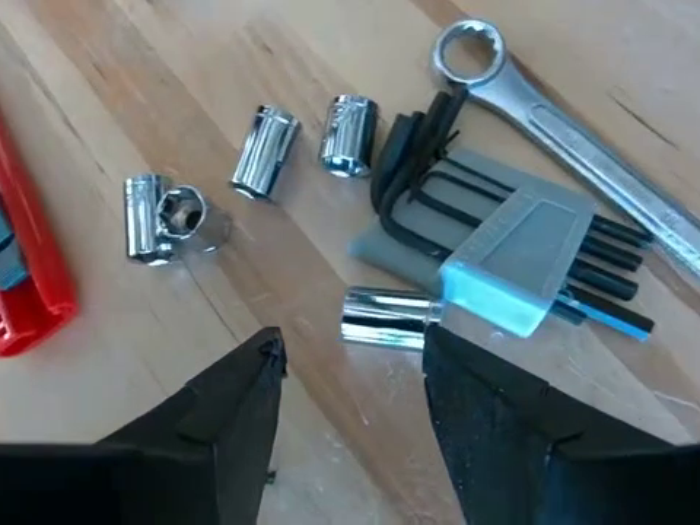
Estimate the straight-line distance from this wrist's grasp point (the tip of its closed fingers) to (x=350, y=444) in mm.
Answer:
42

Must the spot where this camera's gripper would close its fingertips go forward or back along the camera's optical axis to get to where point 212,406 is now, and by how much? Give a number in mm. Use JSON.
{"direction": "back", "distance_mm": 44}

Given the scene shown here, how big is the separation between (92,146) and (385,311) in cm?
12.8

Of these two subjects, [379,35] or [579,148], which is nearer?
[579,148]

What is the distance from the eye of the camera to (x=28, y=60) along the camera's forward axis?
18.6 centimetres

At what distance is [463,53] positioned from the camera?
154mm

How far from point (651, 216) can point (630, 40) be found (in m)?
0.056

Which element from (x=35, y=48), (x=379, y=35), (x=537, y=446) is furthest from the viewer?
(x=35, y=48)

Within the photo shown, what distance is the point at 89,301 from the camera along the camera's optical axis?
0.523 ft

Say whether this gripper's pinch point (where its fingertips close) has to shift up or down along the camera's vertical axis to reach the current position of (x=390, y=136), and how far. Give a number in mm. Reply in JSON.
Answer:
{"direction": "up", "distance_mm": 58}

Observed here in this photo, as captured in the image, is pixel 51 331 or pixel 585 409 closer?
pixel 585 409

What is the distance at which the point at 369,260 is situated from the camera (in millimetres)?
144

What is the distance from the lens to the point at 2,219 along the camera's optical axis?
0.155m

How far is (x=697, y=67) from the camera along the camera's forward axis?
142 millimetres

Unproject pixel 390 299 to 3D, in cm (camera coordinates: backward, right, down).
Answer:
(-13.4, 1.1, 1.0)

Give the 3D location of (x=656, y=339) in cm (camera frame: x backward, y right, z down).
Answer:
(-13.0, 8.1, 2.0)

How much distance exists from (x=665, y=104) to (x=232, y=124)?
13.4 cm

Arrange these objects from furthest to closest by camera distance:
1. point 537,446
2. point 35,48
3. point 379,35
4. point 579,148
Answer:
point 35,48
point 379,35
point 579,148
point 537,446

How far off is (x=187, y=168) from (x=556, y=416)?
0.460 ft

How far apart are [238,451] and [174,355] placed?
9.5 centimetres

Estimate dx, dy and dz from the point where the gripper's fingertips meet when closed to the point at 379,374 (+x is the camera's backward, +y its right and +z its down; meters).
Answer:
(-0.029, 0.007, 0.013)

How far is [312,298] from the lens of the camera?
0.482 feet

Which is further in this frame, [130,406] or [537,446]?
[130,406]

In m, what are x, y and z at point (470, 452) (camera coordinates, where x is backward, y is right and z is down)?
(-0.083, 0.021, 0.033)

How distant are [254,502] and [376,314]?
2.54 inches

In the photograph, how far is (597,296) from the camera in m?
0.128

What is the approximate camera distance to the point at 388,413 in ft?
0.448
